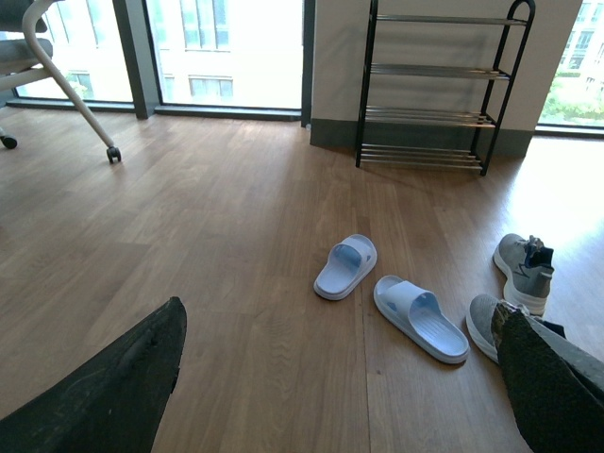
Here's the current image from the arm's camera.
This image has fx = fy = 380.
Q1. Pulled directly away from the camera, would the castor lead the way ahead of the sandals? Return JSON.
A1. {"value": "yes"}

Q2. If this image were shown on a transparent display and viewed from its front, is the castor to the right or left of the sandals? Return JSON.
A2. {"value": "left"}

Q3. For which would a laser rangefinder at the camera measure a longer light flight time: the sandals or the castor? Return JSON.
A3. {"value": "the castor"}

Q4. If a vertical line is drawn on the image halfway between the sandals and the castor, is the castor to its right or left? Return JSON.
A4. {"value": "left"}

